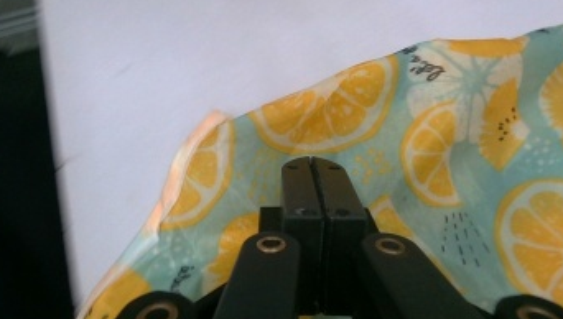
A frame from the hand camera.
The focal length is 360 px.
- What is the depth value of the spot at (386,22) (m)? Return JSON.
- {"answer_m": 0.156}
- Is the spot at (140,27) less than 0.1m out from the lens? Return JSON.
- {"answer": false}
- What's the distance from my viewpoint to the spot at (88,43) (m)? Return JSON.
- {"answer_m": 0.153}
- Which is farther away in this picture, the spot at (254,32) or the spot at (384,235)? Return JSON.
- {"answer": "spot at (254,32)"}
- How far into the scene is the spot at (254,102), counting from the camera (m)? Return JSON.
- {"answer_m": 0.140}
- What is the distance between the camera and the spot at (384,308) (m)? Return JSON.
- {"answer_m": 0.057}
